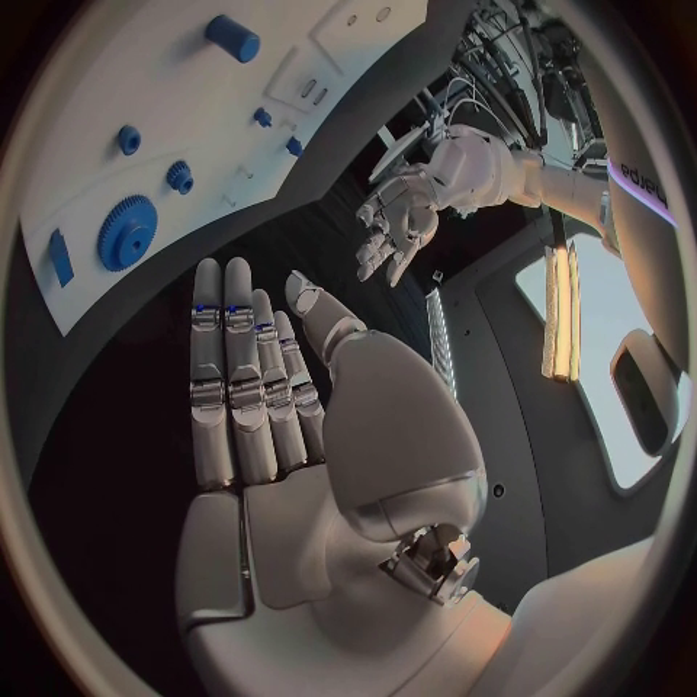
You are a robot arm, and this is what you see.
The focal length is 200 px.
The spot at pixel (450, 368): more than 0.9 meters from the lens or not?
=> Yes
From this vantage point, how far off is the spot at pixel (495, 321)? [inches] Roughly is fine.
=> I'd say 68 inches.
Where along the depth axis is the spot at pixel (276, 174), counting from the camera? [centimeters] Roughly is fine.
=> 29 centimeters, roughly.
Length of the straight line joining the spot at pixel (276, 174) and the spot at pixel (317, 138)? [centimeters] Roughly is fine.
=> I get 10 centimeters.
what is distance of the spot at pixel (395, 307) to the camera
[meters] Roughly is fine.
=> Somewhere near 1.86 meters.
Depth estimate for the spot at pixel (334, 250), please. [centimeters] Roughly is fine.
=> 136 centimeters or so.
